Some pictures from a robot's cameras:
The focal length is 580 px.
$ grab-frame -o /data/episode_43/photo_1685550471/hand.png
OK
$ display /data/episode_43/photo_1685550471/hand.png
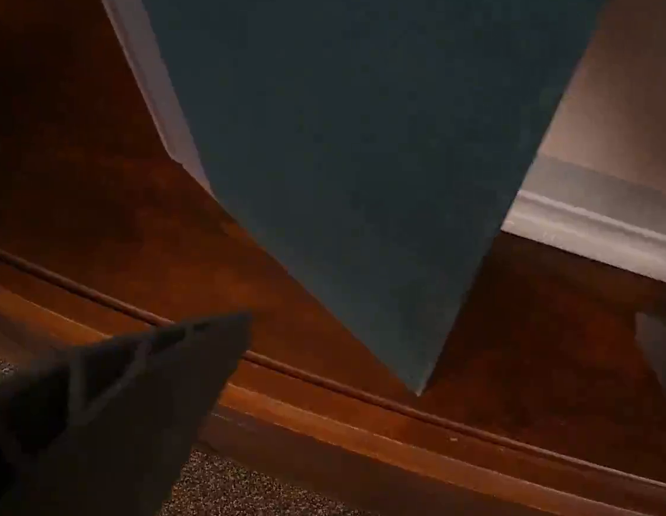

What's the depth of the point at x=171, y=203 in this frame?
The depth of the point at x=171, y=203 is 272 mm.

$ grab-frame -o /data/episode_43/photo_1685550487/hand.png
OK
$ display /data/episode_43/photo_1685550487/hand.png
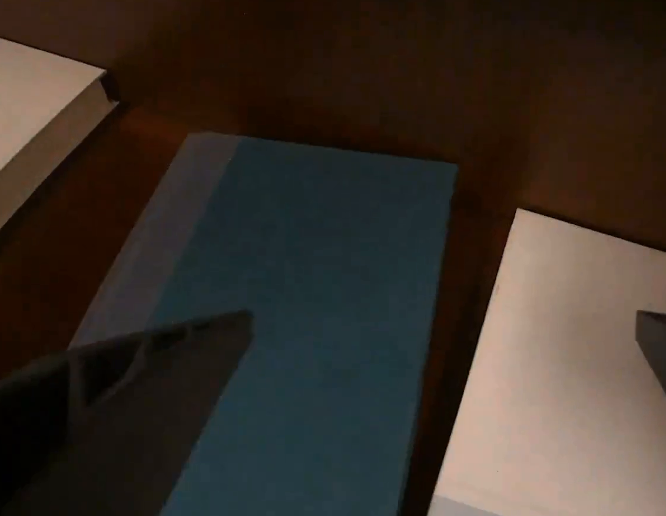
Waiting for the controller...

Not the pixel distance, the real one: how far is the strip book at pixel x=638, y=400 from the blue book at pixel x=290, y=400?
The real-world distance between the strip book at pixel x=638, y=400 and the blue book at pixel x=290, y=400 is approximately 157 mm.

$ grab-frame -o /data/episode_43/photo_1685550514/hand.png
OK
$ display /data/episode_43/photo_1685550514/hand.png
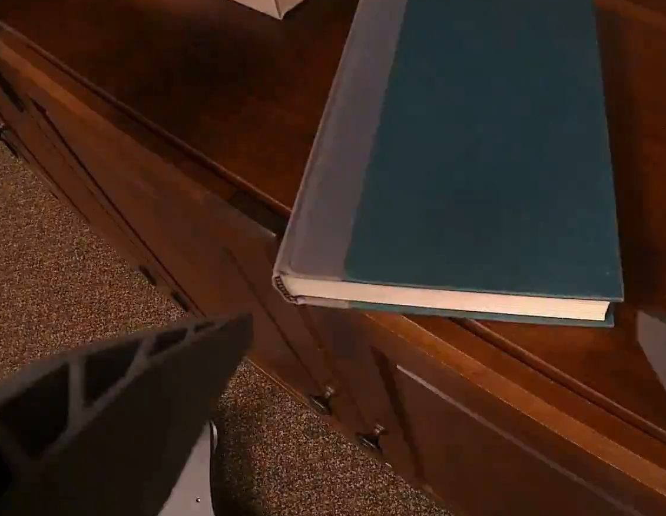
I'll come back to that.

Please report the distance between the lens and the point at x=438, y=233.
From the lens, the point at x=438, y=233 is about 269 mm away.

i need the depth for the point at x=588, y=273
The point at x=588, y=273 sits 242 mm from the camera.

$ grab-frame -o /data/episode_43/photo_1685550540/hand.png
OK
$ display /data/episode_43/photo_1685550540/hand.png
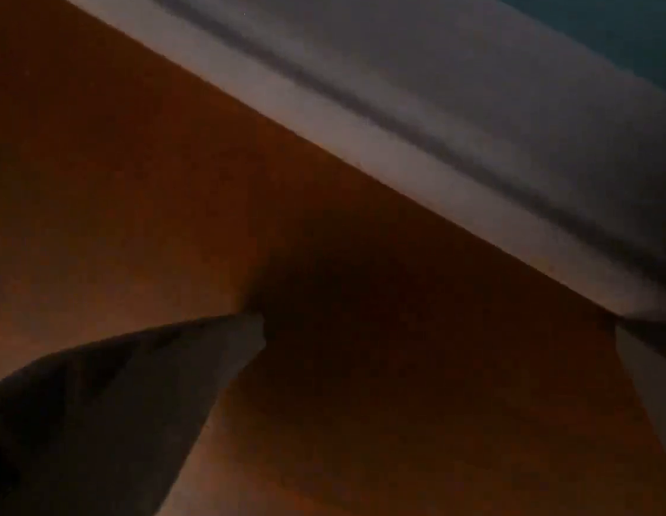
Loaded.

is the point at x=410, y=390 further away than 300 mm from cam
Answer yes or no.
no

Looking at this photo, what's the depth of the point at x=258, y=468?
As far as I can tell, the point at x=258, y=468 is 123 mm from the camera.

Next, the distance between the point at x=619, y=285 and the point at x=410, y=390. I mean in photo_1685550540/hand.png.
The estimated distance from the point at x=410, y=390 to the point at x=619, y=285 is 47 mm.

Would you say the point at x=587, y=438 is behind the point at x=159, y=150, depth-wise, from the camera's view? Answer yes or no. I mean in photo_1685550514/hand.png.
no

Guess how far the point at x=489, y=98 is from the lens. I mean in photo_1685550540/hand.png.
Relative to the camera, the point at x=489, y=98 sits at a depth of 90 mm.

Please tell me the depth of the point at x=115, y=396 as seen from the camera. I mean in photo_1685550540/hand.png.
The point at x=115, y=396 is at a depth of 84 mm.

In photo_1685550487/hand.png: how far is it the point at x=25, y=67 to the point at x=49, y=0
The segment joining the point at x=25, y=67 and the point at x=49, y=0 has a length of 52 mm.

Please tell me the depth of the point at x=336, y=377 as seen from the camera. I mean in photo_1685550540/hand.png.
The distance from the camera to the point at x=336, y=377 is 122 mm.

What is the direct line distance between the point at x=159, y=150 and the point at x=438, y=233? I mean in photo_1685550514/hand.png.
The distance from the point at x=159, y=150 to the point at x=438, y=233 is 209 mm.

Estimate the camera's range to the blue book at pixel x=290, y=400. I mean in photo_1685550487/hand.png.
In camera coordinates, the blue book at pixel x=290, y=400 has a depth of 254 mm.

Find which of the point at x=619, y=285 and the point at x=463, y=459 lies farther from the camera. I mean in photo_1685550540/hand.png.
Of the point at x=619, y=285 and the point at x=463, y=459, the one farther from the camera is the point at x=463, y=459.

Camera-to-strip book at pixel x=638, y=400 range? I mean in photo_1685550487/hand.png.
The camera sees the strip book at pixel x=638, y=400 at a depth of 250 mm.

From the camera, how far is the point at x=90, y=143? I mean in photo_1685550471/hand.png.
The camera sees the point at x=90, y=143 at a depth of 288 mm.

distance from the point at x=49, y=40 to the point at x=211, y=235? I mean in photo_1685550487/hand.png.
The point at x=49, y=40 and the point at x=211, y=235 are 209 mm apart.

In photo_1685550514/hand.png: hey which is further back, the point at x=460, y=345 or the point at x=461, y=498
Out of the point at x=460, y=345 and the point at x=461, y=498, the one further from the camera is the point at x=461, y=498.

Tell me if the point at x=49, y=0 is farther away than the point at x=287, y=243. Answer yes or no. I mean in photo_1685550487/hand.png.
yes

